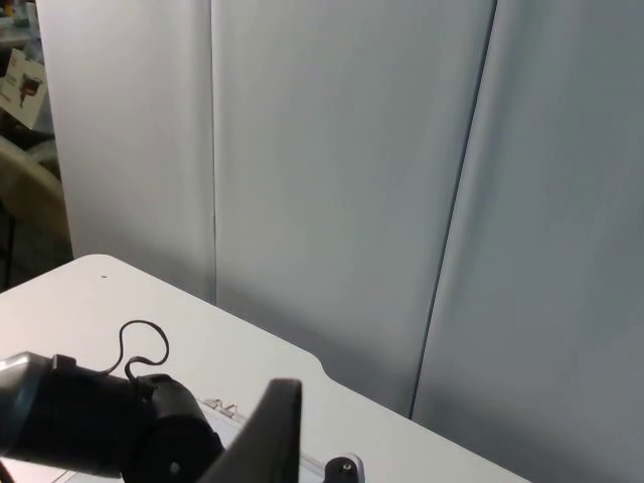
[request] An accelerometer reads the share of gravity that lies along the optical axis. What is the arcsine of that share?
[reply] Approx. 27°
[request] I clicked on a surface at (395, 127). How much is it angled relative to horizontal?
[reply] Approx. 86°
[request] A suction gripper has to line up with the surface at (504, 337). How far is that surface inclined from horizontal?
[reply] Approx. 86°
